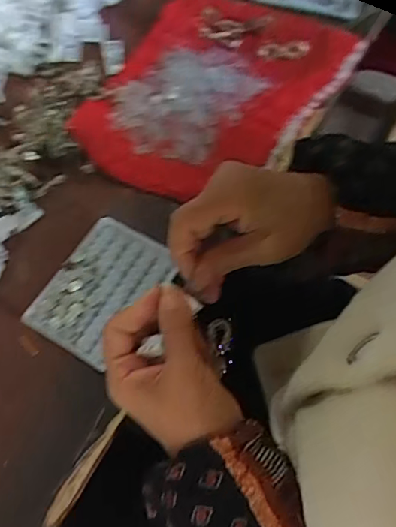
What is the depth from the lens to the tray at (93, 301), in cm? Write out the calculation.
Opposite edges: (142, 234), (60, 346)
Real span parallel to the image plane ≈ 12.8 cm
Apparent span = √((142 − 60)² + (346 − 234)²) = 139 px
Focal length ≈ 530 px
Depth = focal length × real span / apparent span = 530 × 12.8 / 139 = 48.8 cm
